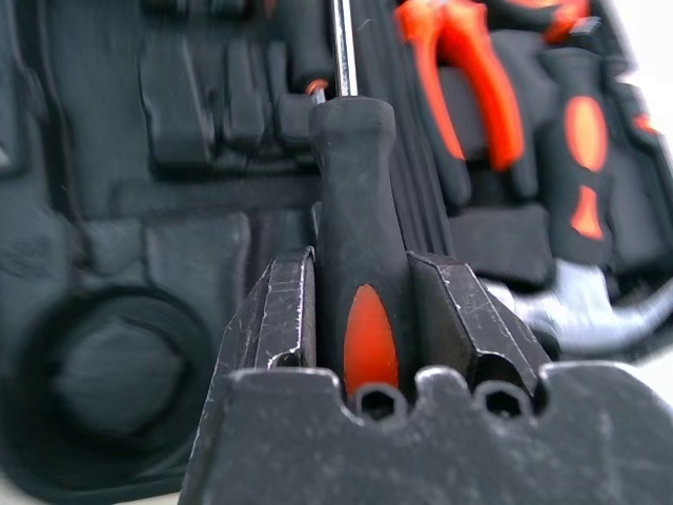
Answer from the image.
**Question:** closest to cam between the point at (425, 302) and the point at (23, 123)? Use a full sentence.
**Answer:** When the point at (425, 302) and the point at (23, 123) are compared by distance to the camera, the closer is the point at (425, 302).

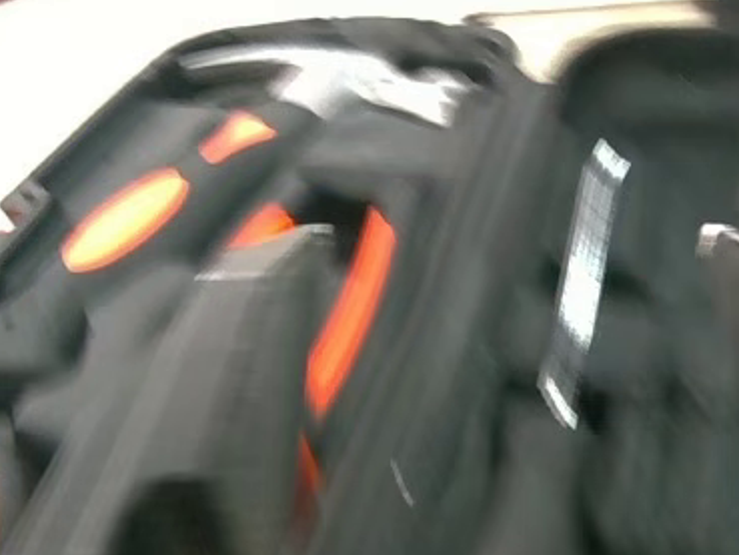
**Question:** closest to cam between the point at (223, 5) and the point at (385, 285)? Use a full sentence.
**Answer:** When the point at (223, 5) and the point at (385, 285) are compared by distance to the camera, the closer is the point at (385, 285).

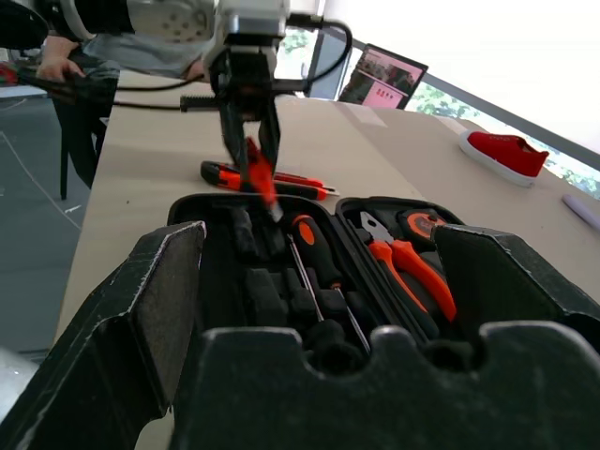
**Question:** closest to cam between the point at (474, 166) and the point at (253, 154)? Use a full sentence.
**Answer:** When the point at (474, 166) and the point at (253, 154) are compared by distance to the camera, the closer is the point at (253, 154).

